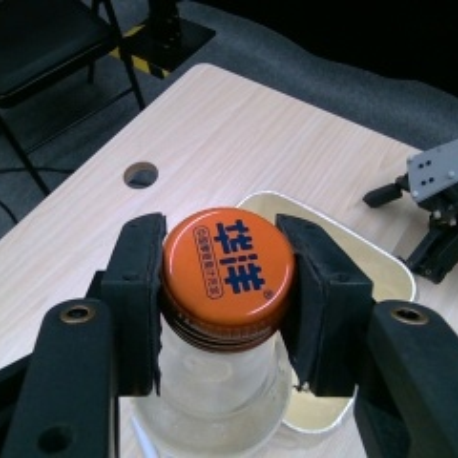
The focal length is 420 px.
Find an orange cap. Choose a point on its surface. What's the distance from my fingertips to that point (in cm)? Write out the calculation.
Where the fingertips would meet: pixel (220, 256), depth ≈ 11.4 cm
Orange cap: pixel (228, 258), depth ≈ 8.8 cm
Ahead = object depth − fingertip depth = 8.8 − 11.4 = -2.6 cm
Right of the fingertips ≈ -0.1 cm
Down from the fingertips ≈ -0.1 cm
Distance = √(ahead² + right² + down²) = √((-2.6)² + (-0.1)² + (-0.1)²) = 2.6 cm
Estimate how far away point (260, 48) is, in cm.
164.1
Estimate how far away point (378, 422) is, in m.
0.069
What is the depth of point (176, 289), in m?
0.084
